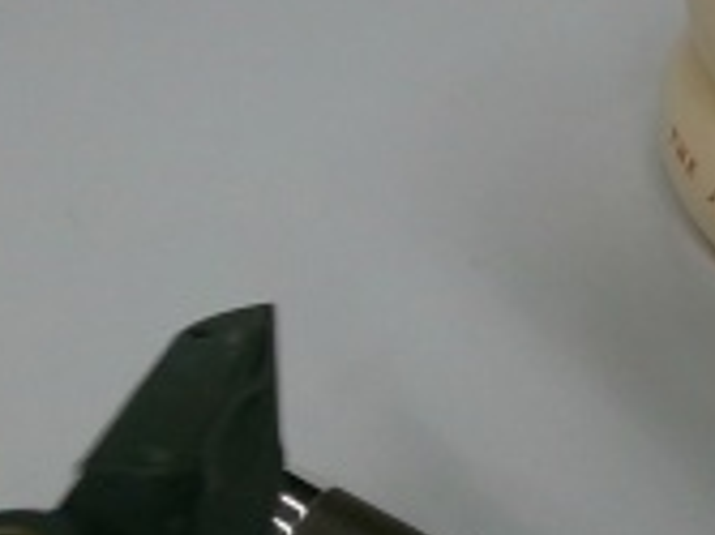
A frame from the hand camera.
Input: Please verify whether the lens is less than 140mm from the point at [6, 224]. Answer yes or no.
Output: No.
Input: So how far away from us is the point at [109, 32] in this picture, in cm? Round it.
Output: 26cm.
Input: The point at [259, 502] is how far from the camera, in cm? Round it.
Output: 9cm.
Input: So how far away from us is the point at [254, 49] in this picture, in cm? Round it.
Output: 25cm.
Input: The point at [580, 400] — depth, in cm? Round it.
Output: 17cm.
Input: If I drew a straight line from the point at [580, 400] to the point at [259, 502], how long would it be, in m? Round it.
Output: 0.10m.
